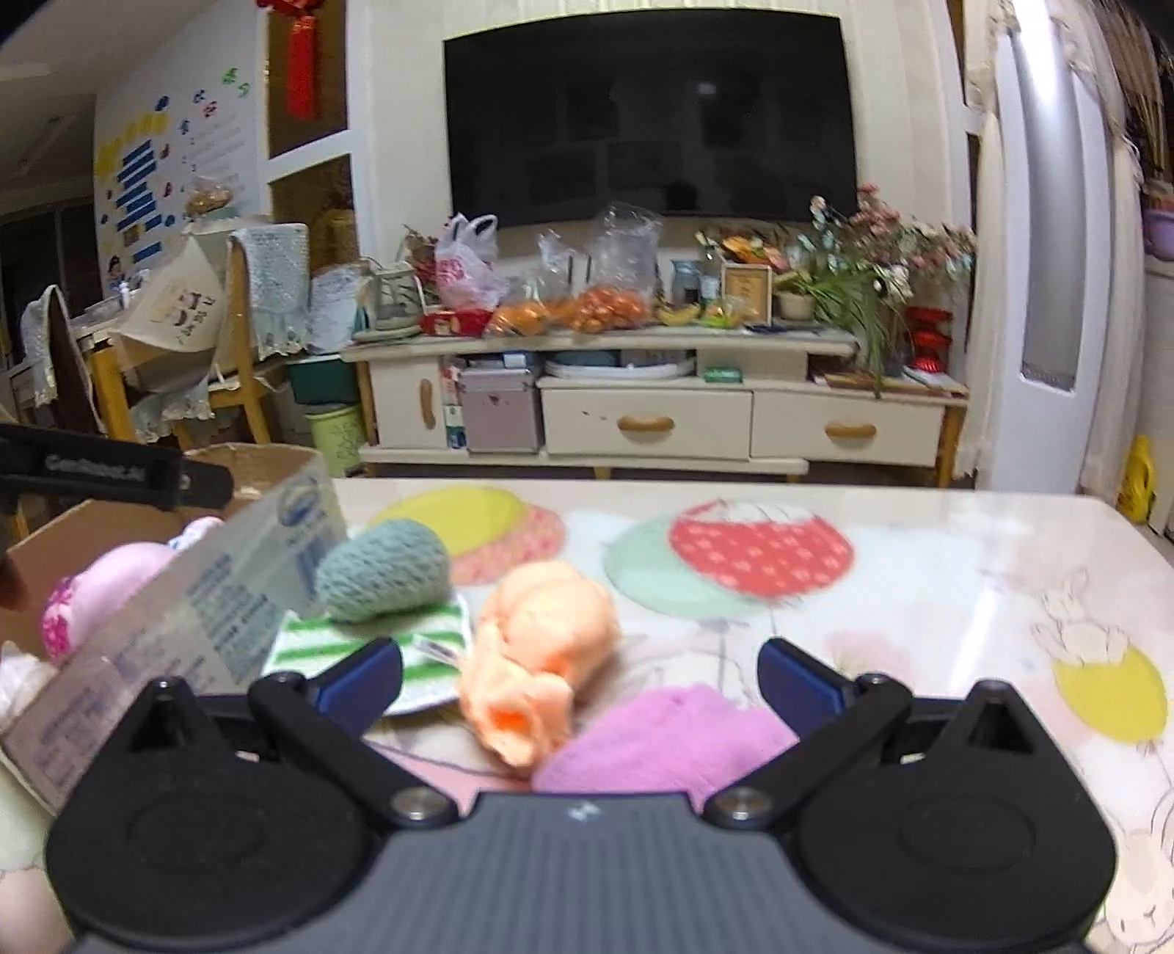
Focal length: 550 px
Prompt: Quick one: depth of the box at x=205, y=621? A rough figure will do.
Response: That's 23 cm.

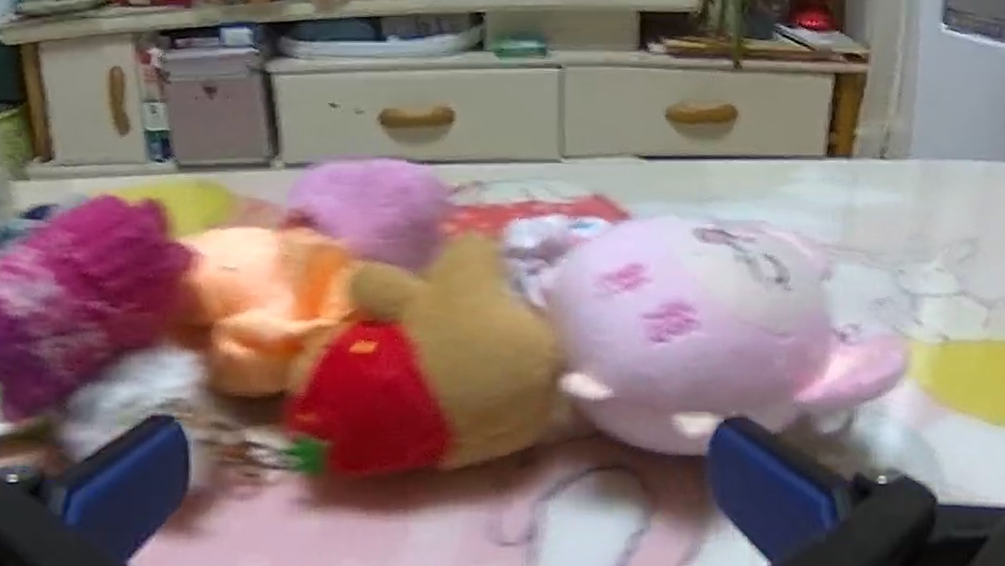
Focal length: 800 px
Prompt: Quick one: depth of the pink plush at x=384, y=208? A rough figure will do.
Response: That's 31 cm.

